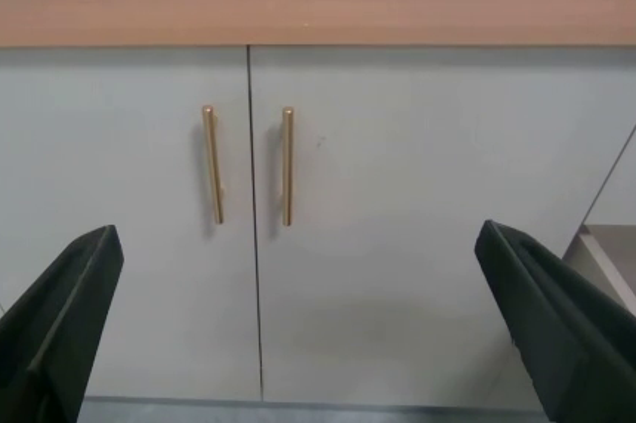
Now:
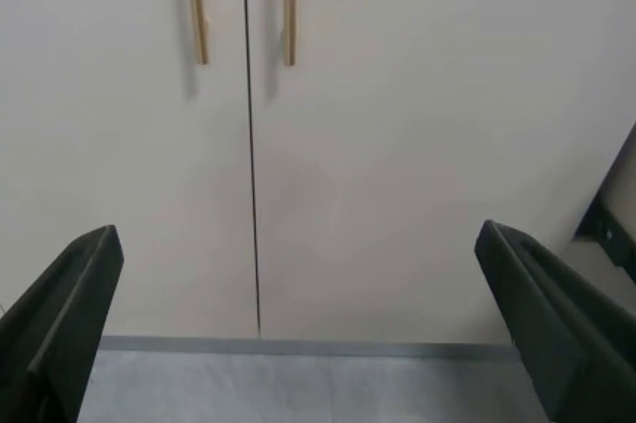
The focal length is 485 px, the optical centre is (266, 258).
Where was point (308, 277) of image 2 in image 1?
[303, 357]
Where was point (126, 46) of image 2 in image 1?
[158, 205]
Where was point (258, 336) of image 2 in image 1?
[260, 398]
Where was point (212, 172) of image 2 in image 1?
[224, 285]
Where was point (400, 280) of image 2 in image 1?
[381, 359]
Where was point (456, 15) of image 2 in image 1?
[418, 188]
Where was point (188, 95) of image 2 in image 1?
[206, 236]
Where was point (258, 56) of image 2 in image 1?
[262, 212]
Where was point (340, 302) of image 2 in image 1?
[331, 374]
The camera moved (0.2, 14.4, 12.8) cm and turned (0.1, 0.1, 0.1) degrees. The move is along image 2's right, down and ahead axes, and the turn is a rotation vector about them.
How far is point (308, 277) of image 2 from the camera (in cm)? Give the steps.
Match in image 1: (303, 357)
Lens distortion: small
With the camera's turn undone = (303, 357) rotated by (-0.1, -0.1, -0.1) degrees = (302, 358)
Disparity in y = 358 − 277 = 81 px
Pixels from centre = 358 − 258 = 100 px
Depth = (focal length × move down − pixels from centre × move ahead) / disparity = (485 × 14.4 − 100 × 12.8) / 81 = (6984 − 1280) / 81 = 5704 / 81 = 70.4 cm
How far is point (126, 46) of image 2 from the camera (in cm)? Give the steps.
Match in image 1: (158, 205)
Lens distortion: small
With the camera's turn undone = (158, 205) rotated by (-0.1, -0.1, -0.1) degrees = (157, 206)
Disparity in y = 206 − 46 = 160 px
Pixels from centre = 206 − 258 = -52 px
Depth = (focal length × move down − pixels from centre × move ahead) / disparity = (485 × 14.4 − (-52) × 12.8) / 160 = (6984 − (-665.6)) / 160 = 7649.6 / 160 = 47.8 cm
